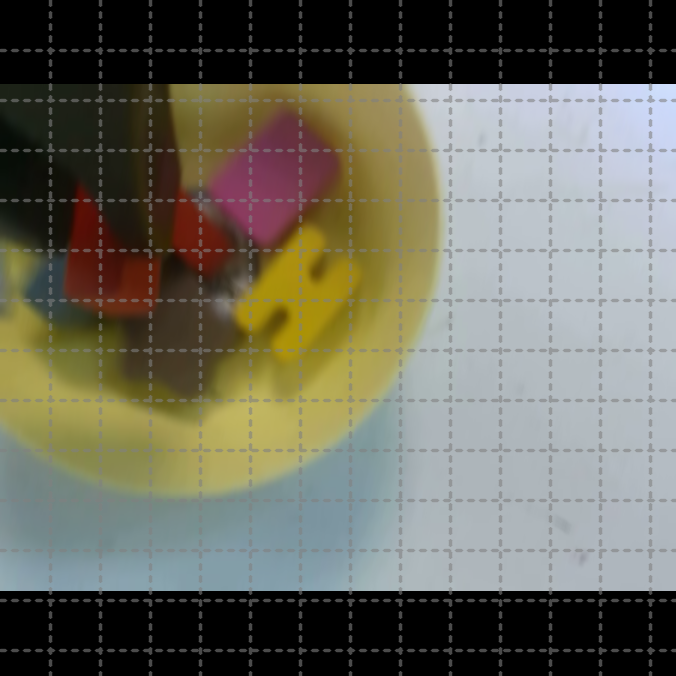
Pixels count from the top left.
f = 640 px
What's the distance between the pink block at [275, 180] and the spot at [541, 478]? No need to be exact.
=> 12 cm
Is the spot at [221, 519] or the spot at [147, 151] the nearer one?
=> the spot at [147, 151]
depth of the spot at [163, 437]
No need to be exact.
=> 18 cm
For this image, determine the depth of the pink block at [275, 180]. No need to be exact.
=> 19 cm
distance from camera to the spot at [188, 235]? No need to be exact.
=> 18 cm
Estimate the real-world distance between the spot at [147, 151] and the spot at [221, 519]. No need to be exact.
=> 15 cm
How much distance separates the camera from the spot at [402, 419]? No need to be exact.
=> 20 cm
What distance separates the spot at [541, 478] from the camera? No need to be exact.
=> 20 cm
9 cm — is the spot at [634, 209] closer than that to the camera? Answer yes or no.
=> no
